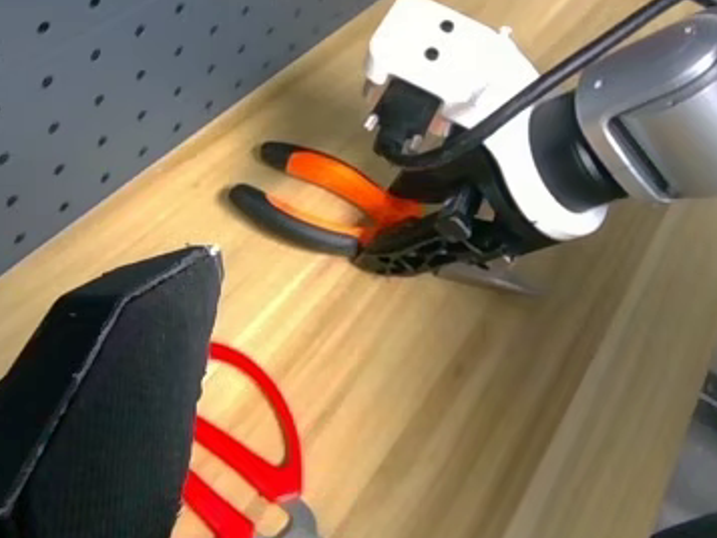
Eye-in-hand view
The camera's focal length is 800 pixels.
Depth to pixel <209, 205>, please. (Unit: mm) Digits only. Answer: 385
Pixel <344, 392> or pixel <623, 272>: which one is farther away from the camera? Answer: pixel <623, 272>
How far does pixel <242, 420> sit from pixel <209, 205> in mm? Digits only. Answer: 111
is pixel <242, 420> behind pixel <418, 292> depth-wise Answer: No.
